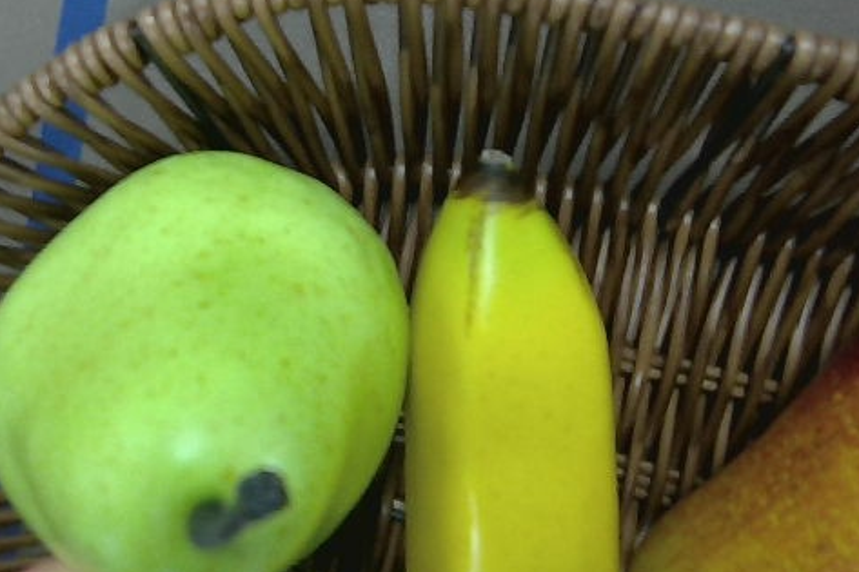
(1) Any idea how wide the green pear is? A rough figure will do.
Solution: The green pear: about 71 millimeters.
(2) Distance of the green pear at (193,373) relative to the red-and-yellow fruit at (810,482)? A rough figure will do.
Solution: Roughly 97 millimeters in a straight line.
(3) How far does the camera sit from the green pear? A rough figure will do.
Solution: 118 millimeters, roughly.
